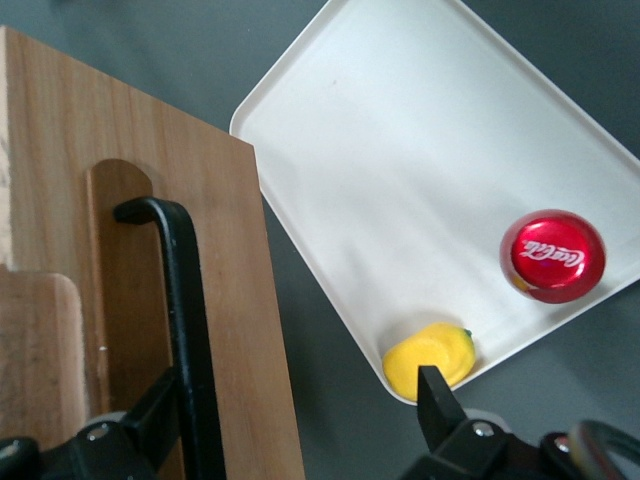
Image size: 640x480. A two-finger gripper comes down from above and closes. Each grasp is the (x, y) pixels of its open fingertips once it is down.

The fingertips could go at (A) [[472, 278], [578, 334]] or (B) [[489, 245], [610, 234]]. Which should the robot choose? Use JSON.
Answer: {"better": "B", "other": "slips"}

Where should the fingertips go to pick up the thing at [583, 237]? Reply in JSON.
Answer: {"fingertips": [[527, 201], [568, 316]]}

